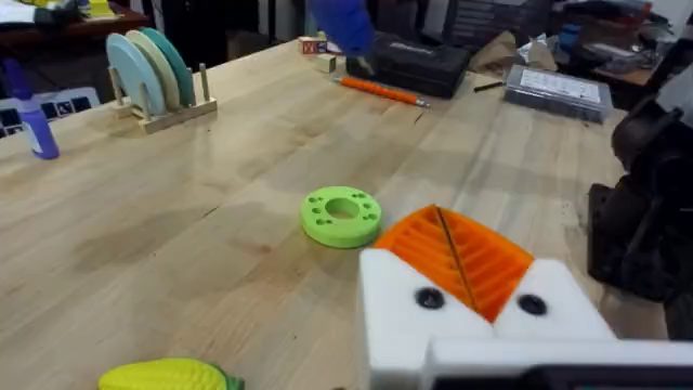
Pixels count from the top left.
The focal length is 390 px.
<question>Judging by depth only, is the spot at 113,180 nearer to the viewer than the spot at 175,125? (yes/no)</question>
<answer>yes</answer>
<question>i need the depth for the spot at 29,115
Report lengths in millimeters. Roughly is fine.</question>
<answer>455</answer>
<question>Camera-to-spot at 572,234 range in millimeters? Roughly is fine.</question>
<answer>469</answer>
